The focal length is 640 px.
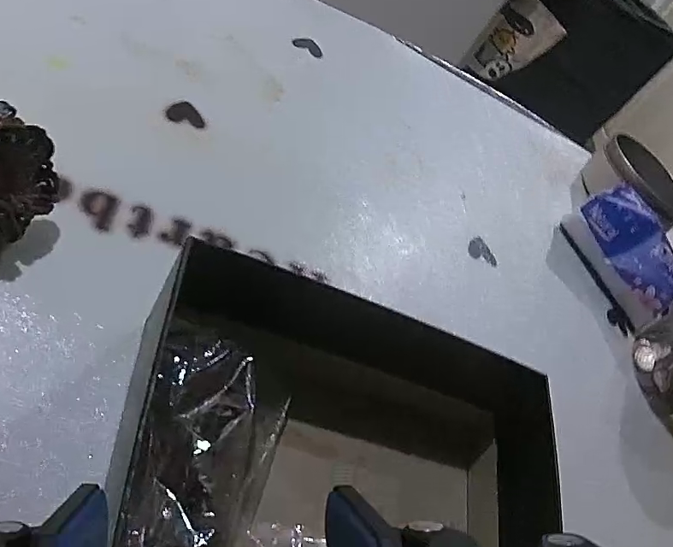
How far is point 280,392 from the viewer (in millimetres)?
305

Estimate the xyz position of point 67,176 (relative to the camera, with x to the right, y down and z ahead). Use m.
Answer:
(-0.147, -0.057, 0.332)

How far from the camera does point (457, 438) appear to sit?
13.60 inches

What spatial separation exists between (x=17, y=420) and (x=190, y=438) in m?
0.077

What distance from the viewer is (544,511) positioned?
0.923 feet

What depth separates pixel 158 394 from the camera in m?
0.256

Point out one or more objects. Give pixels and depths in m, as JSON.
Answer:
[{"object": "black box", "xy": [356, 316], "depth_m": 0.293}, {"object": "tissue pack", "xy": [634, 249], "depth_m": 0.521}, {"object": "white table", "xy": [67, 344], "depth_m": 0.276}]

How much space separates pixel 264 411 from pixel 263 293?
59mm

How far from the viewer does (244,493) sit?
26.3 centimetres

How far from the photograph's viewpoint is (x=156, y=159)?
1.218 ft

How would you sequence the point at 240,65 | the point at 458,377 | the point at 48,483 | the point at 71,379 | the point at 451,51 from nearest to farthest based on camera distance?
the point at 48,483
the point at 71,379
the point at 458,377
the point at 240,65
the point at 451,51

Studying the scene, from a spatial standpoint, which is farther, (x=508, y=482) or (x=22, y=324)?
(x=508, y=482)

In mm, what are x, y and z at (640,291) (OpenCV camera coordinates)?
(268, 9, 515)

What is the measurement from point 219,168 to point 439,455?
0.216 m

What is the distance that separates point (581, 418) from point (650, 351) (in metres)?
0.123

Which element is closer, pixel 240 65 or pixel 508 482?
pixel 508 482

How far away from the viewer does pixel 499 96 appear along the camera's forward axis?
65.5 cm

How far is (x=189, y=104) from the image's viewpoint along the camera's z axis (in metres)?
0.415
